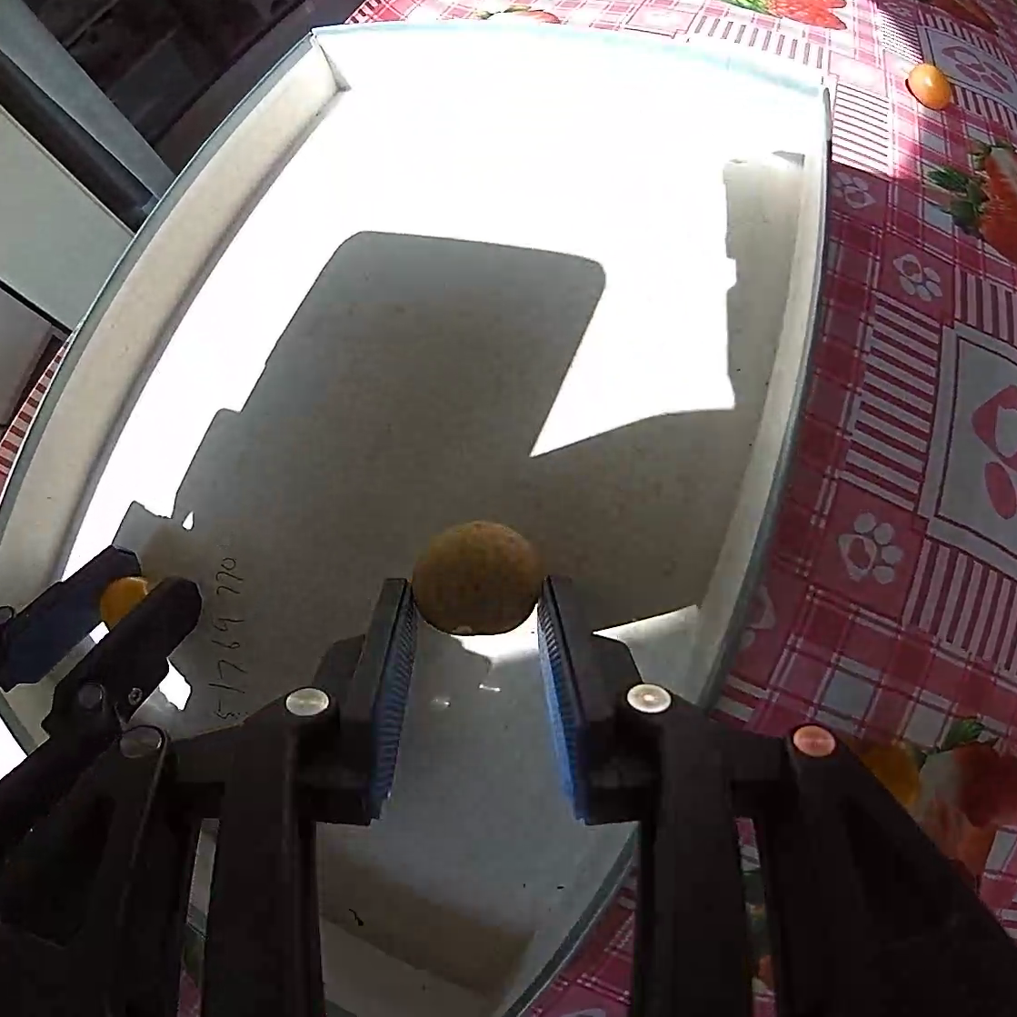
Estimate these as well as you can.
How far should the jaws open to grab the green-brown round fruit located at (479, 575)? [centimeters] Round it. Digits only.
3
